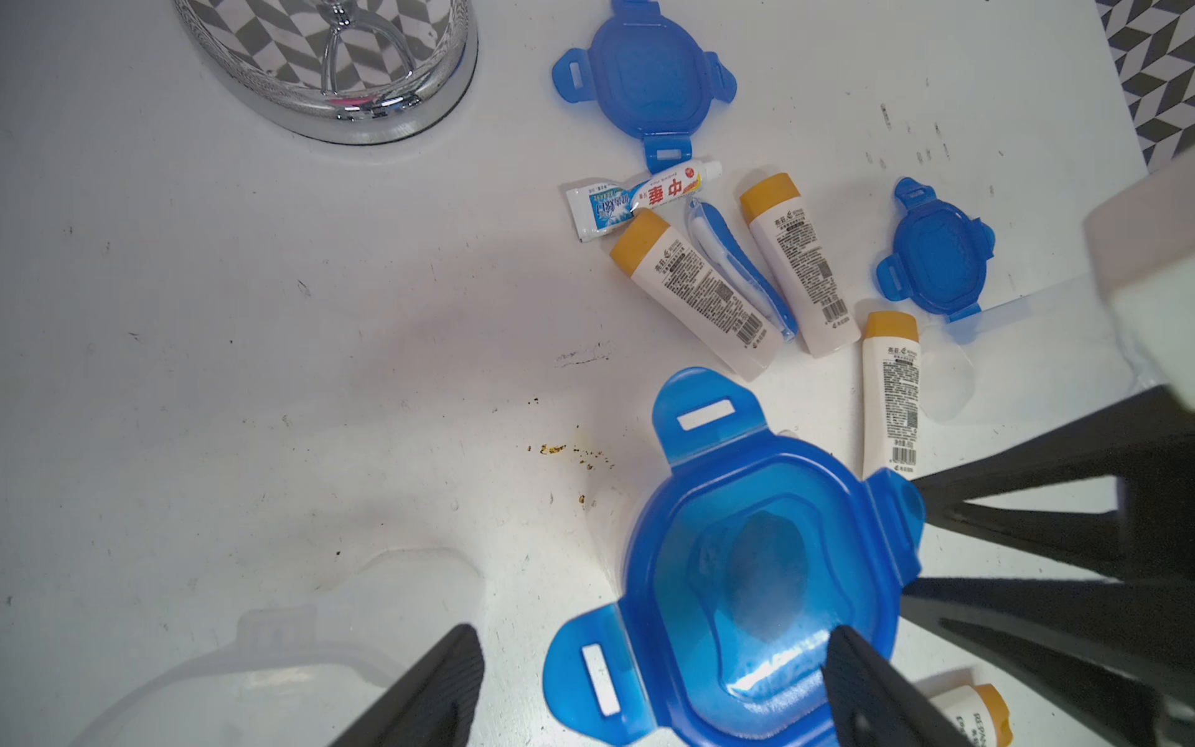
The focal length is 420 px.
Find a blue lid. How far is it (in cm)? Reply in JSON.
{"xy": [653, 81], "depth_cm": 28.3}
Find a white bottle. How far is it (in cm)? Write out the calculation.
Location: (773, 203)
Edges: (775, 276), (824, 253)
Size in the image = √((824 - 775)² + (276 - 253)²) = 54 px
True size ≈ 3.6 cm
Distance from the camera = focal length × true size / size in the image = 420 × 3.6 / 54 = 28.0 cm
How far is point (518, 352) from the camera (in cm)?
25.4
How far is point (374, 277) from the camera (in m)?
0.24
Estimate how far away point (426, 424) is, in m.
0.24
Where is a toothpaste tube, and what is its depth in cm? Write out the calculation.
Location: (604, 203)
Edges: (573, 216), (721, 171)
Size in the image = √((721 - 573)² + (216 - 171)²) = 155 px
True size ≈ 10.7 cm
Distance from the camera = focal length × true size / size in the image = 420 × 10.7 / 155 = 29.0 cm
